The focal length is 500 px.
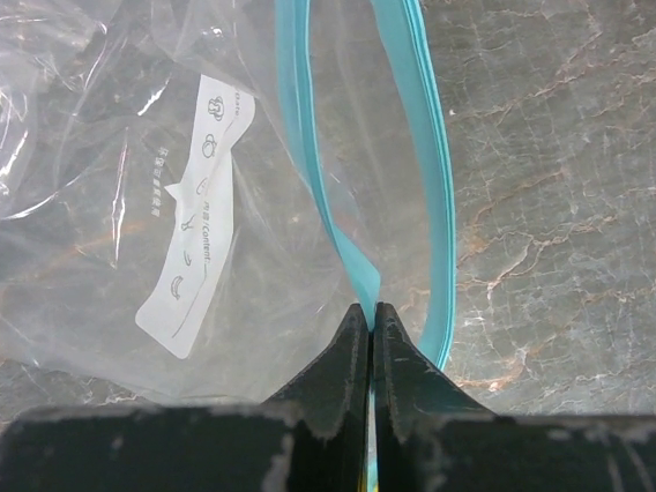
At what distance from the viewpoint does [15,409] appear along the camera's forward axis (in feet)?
0.928

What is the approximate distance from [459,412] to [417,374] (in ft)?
0.070

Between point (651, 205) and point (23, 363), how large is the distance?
14.71 inches

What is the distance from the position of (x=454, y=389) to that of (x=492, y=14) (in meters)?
0.247

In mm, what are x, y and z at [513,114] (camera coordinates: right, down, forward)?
(106, -75, 277)

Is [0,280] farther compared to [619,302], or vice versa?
[619,302]

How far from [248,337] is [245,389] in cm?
3.1

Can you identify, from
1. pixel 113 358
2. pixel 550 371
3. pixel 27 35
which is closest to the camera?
pixel 27 35

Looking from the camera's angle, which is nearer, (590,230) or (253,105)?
(253,105)

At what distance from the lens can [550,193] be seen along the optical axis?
0.939 feet

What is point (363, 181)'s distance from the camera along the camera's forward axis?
0.277 m

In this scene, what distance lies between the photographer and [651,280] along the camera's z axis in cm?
30.1

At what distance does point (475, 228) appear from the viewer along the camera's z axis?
0.938ft

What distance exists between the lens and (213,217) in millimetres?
274

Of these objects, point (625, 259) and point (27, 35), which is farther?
point (625, 259)

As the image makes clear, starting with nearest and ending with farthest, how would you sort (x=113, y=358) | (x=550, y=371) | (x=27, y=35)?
(x=27, y=35)
(x=113, y=358)
(x=550, y=371)

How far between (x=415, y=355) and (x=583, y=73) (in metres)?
0.249

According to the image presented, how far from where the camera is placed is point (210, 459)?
0.107 feet

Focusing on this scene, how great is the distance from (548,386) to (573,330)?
4.0cm

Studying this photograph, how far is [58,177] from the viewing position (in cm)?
26.5

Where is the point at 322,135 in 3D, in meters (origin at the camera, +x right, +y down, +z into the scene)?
(-0.002, -0.059, 0.271)

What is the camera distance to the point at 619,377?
311 millimetres

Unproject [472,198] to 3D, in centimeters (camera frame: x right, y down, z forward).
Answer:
(8.4, -2.8, 28.3)
